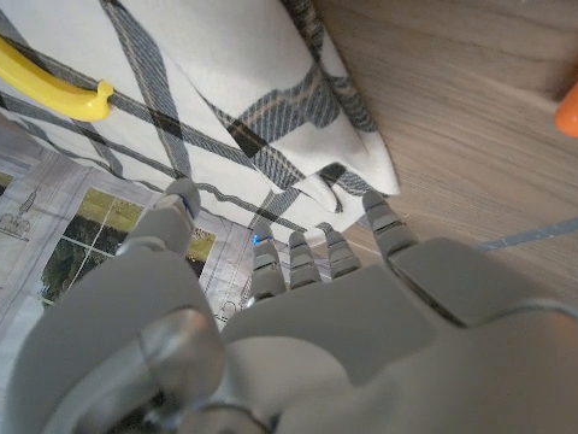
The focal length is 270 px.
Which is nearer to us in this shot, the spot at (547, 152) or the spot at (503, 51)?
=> Should be the spot at (503, 51).
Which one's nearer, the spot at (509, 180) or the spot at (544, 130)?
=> the spot at (544, 130)
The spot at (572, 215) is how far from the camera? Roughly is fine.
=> It's about 21 cm away.
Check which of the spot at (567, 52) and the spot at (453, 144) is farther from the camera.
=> The more distant is the spot at (453, 144).
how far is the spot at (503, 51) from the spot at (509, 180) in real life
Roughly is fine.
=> I get 10 cm.
